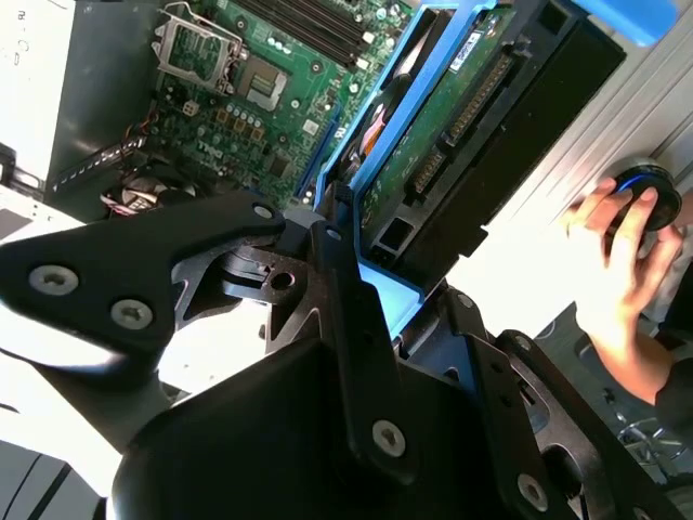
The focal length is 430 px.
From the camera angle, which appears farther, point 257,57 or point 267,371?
point 257,57

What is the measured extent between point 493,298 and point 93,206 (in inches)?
16.99

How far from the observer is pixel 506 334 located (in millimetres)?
126

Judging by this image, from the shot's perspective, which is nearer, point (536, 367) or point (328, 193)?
point (536, 367)

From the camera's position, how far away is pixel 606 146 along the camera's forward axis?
0.423 metres

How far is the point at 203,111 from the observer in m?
0.414

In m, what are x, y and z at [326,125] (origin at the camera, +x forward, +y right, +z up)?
(0.413, -0.018, 0.128)

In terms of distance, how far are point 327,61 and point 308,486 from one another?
1.271ft

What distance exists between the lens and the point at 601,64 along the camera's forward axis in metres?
0.102

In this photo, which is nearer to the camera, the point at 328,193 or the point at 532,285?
the point at 328,193

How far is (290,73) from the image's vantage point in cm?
39.2

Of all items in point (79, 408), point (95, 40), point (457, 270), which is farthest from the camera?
point (457, 270)

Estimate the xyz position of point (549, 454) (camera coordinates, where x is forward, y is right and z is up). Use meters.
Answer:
(0.102, 0.049, -0.047)

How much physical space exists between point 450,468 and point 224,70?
398 mm

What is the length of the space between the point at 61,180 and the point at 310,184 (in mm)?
218

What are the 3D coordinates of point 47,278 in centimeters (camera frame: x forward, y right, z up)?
(6.8, -4.7, -0.3)

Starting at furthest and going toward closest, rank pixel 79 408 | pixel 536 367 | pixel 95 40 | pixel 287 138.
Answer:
pixel 287 138 → pixel 95 40 → pixel 536 367 → pixel 79 408

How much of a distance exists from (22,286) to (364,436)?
0.056m

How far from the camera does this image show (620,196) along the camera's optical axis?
403mm

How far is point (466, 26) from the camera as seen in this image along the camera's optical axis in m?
0.127

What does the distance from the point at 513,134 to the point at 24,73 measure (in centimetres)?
31.0

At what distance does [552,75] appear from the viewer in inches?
4.10

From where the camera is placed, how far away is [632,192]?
0.403 meters
